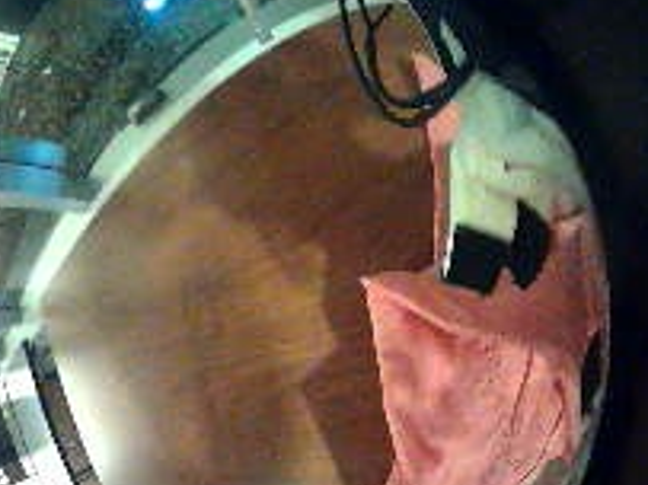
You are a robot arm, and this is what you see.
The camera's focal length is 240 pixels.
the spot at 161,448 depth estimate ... 15.2 centimeters
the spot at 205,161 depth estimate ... 19.4 centimeters
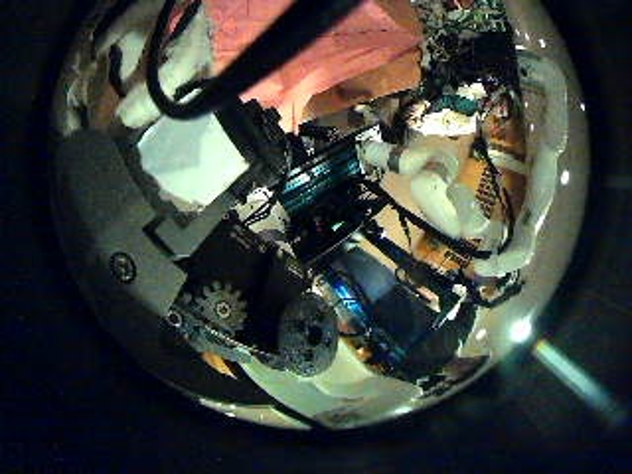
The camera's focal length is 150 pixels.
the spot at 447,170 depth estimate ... 28.8 centimeters
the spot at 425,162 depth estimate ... 34.2 centimeters
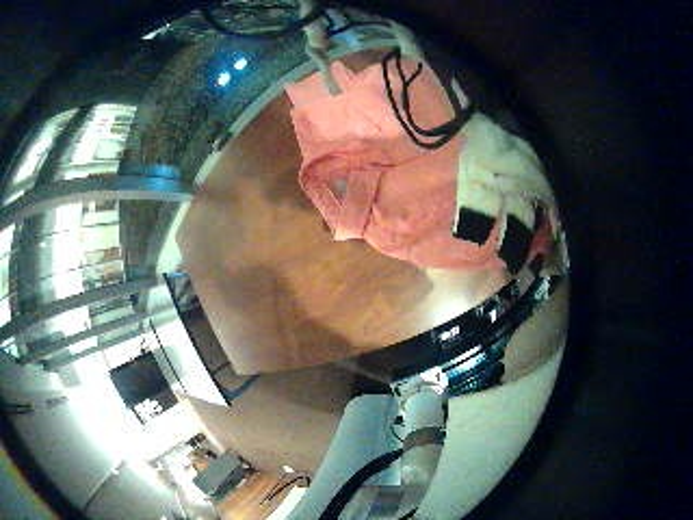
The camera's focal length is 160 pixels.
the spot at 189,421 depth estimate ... 437.3 centimeters
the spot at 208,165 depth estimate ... 81.2 centimeters
